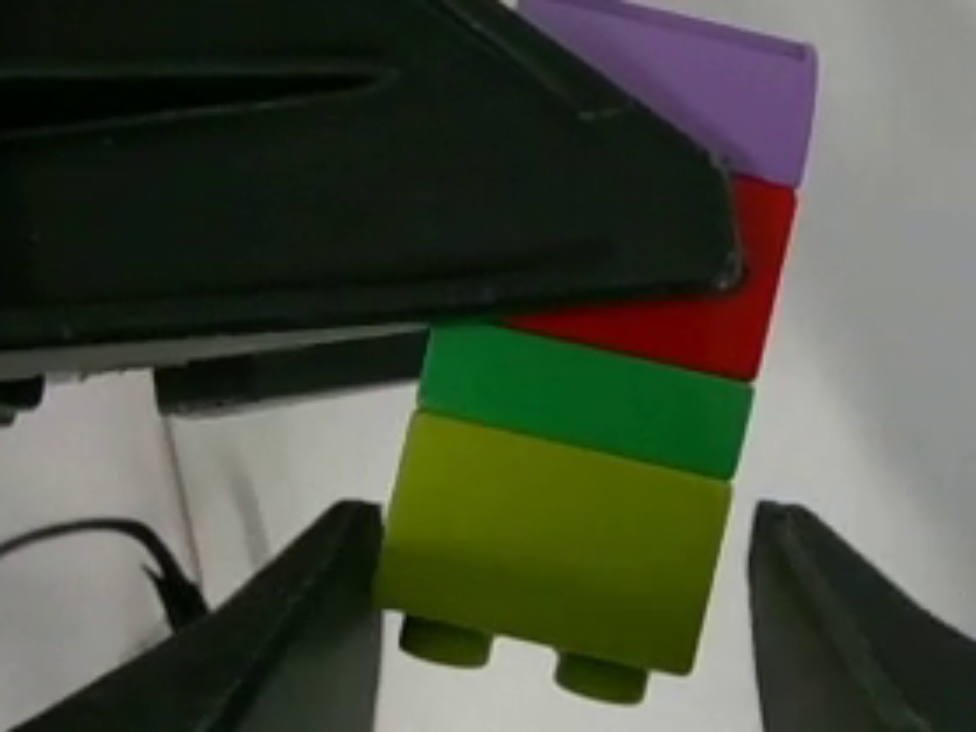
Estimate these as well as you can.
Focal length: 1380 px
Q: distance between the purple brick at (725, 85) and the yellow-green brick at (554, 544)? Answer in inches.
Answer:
1.9
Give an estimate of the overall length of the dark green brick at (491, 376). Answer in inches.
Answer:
1.2
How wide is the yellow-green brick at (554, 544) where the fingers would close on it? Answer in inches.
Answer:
0.7
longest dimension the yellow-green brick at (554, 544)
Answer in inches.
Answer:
1.2
